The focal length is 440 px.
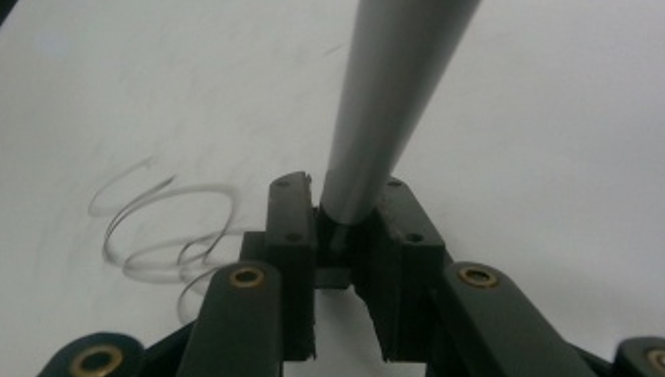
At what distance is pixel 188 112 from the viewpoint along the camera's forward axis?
165 mm

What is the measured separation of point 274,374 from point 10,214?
181 millimetres

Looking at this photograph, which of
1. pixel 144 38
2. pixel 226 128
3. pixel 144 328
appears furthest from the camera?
pixel 144 38

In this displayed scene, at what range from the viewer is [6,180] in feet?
0.605

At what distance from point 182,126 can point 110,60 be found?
6.3cm

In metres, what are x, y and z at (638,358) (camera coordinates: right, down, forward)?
(0.039, 0.022, 0.059)

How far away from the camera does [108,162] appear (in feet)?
0.547

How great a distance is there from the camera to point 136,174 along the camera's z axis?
0.524ft

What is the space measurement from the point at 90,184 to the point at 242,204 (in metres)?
0.071

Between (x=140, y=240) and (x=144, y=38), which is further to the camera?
(x=144, y=38)

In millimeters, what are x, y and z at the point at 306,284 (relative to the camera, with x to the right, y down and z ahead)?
(-5, 17, 78)

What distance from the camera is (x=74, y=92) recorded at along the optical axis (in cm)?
19.1

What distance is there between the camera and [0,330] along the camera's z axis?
154 millimetres

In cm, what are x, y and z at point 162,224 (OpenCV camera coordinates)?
(-6.0, 1.3, 14.8)

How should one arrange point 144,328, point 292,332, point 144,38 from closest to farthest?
point 292,332 → point 144,328 → point 144,38

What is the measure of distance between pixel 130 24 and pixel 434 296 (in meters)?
0.191

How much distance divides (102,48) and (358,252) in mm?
173

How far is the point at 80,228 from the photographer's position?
15.9 centimetres

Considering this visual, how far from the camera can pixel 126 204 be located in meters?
0.156

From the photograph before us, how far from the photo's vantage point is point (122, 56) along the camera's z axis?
189mm

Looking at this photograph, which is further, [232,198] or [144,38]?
[144,38]

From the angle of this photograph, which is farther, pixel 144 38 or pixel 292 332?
pixel 144 38

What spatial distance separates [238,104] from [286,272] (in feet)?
0.324
